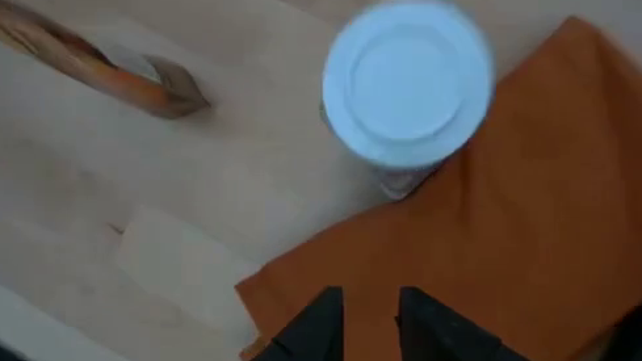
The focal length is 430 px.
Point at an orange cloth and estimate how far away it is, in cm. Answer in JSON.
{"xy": [540, 234], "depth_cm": 19.6}
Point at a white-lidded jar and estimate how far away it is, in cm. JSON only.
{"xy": [408, 75], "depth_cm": 10.9}
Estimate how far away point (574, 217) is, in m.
0.192
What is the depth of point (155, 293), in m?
0.238
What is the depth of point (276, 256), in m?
0.228
